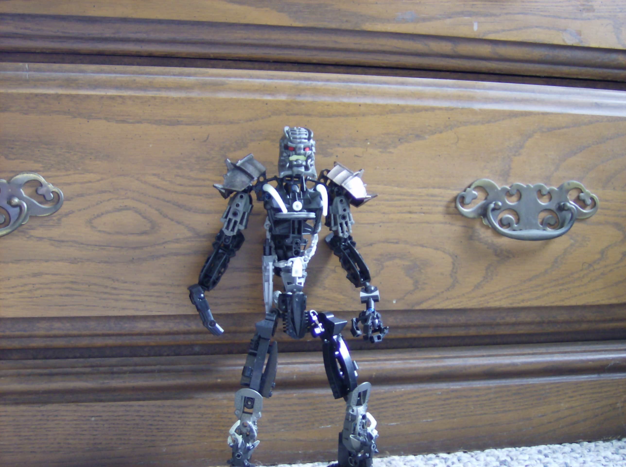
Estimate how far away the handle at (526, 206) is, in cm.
83.0
